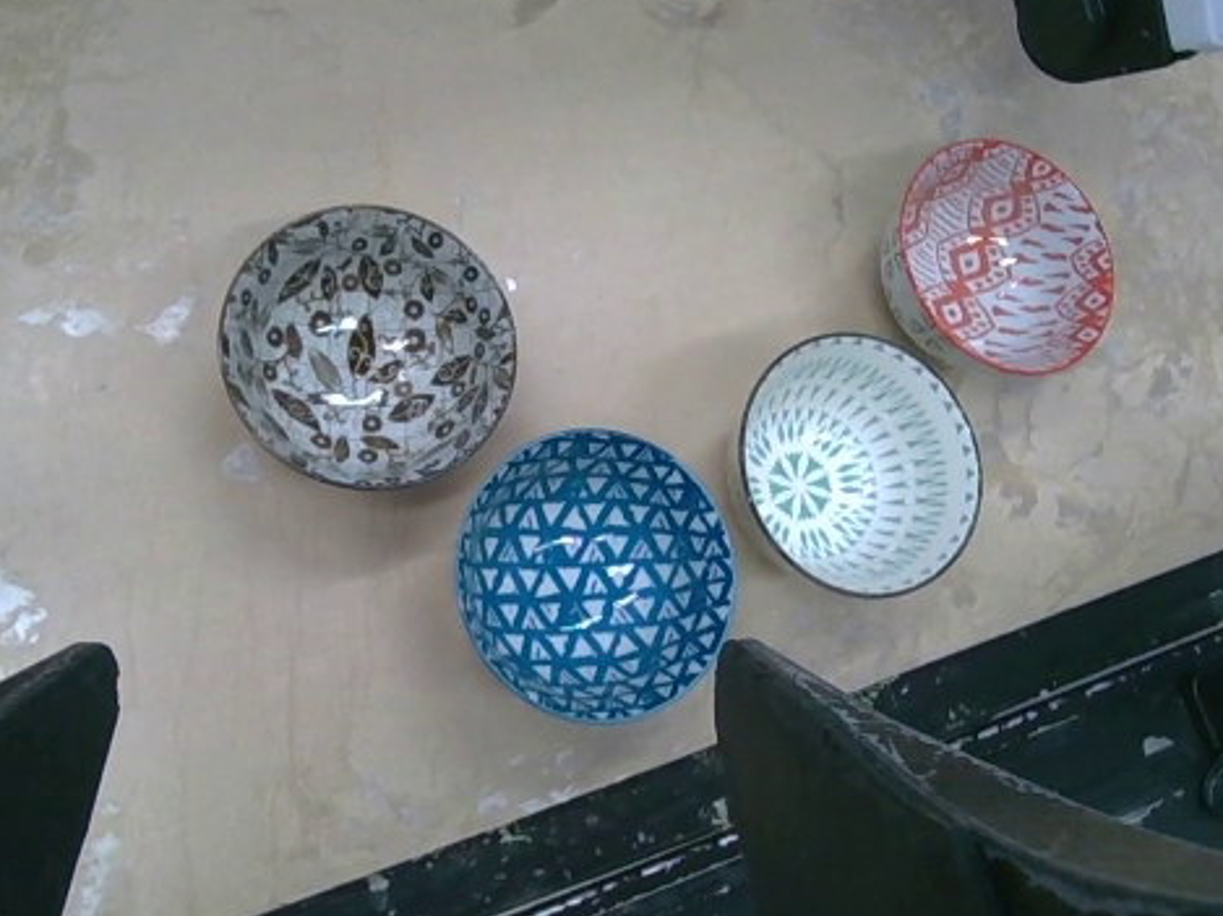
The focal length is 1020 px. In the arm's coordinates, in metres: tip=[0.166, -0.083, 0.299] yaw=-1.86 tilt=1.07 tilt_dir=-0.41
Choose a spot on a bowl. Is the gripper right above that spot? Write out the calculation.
Bowl: pixel (366, 327)
Where the gripper would land: (298, 704)
Gap right in the image ≈ 0.023 m
Gap up in the image ≈ 0.162 m
Image right, in the arm's axes = (cos(yaw), sin(yaw)) = (cos(-1.86), sin(-1.86)) = (-0.285, -0.958)
Image up, in the arm's axes = (-sin(yaw), cos(yaw)) = (0.958, -0.285)
Move = gap right × image right + gap up × image up = 0.023 × (-0.285, -0.958) + 0.162 × (0.958, -0.285) = (0.149, -0.068) m
Goal = tip + move = (0.166, -0.083) + (0.149, -0.068) = (0.315, -0.151) m
Distance to move = √(0.149² + (-0.068)²) = 0.164 m
Lined up (within 0.02 m)? 0.164 ≥ 0.02, so no
